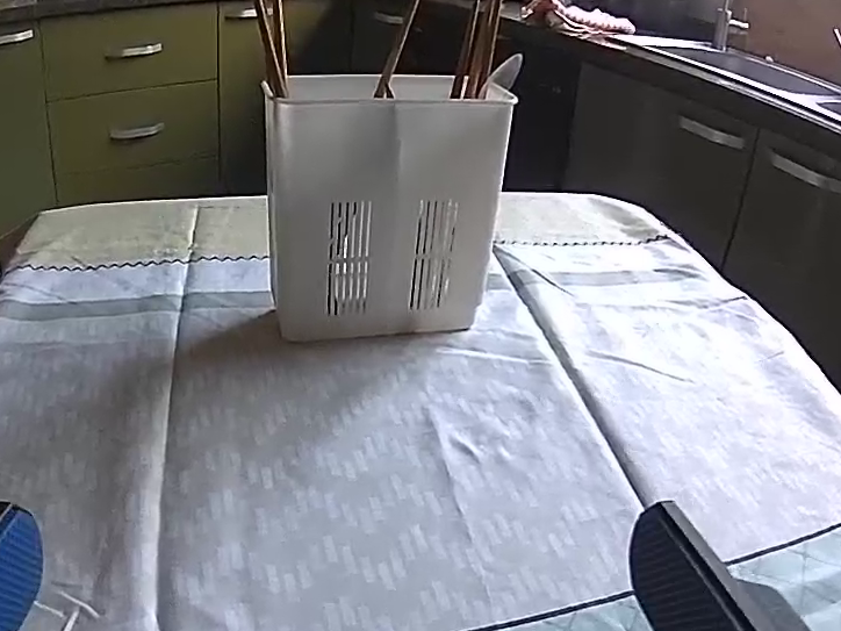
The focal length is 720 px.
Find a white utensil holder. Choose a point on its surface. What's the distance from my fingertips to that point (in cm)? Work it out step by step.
Where the fingertips would meet: pixel (333, 499), depth ≈ 13.1 cm
White utensil holder: pixel (382, 188), depth ≈ 40.6 cm
Forward = object depth - fingertip depth = 40.6 - 13.1 = 27.5 cm
Right of the fingertips ≈ 2.8 cm
Down from the fingertips ≈ -10.6 cm
Distance = √(forward² + right² + down²) = √(27.5² + 2.8² + (-10.6)²) = 29.6 cm
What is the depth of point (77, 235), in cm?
58.0
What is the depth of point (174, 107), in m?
1.831
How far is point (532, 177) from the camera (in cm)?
141.9
